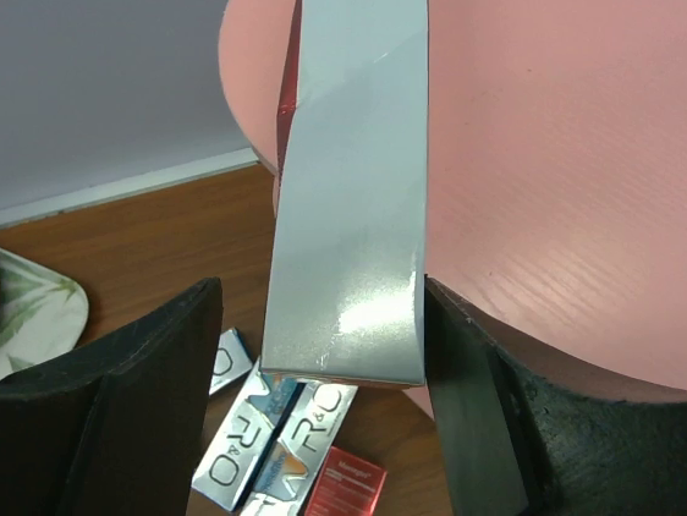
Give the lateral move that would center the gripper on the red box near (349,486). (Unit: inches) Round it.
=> right: 1
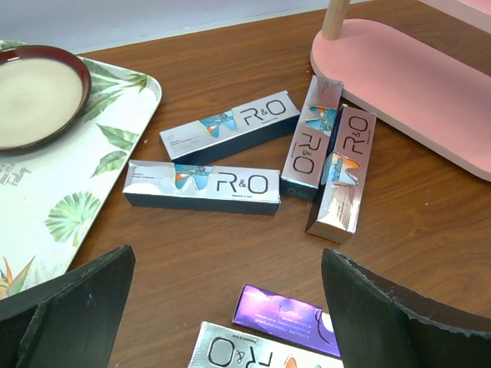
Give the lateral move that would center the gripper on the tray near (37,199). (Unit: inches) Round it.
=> left: 10
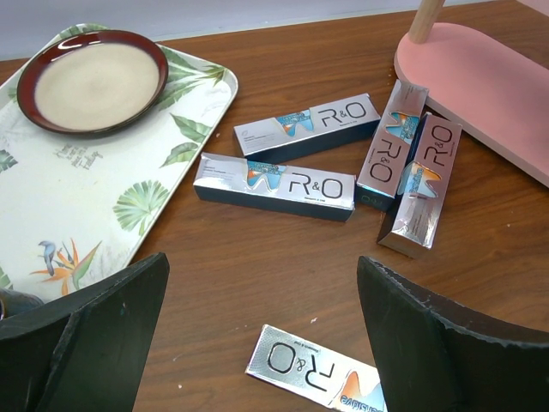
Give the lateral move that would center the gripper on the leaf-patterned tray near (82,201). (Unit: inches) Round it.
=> left: 9
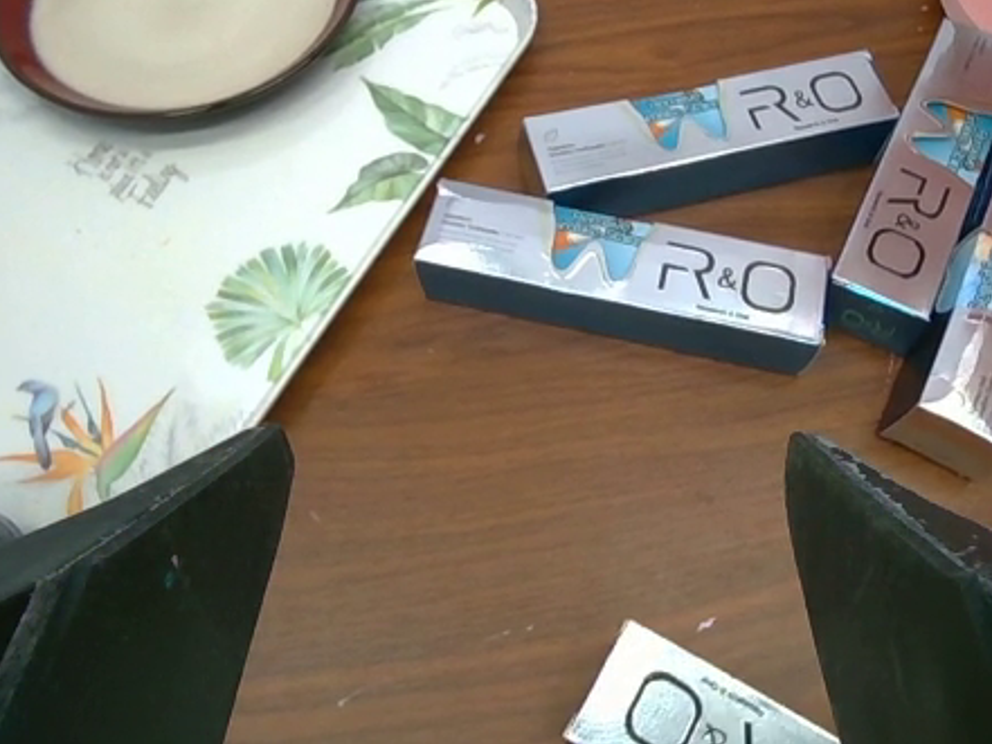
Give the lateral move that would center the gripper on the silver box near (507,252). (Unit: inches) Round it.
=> left: 1
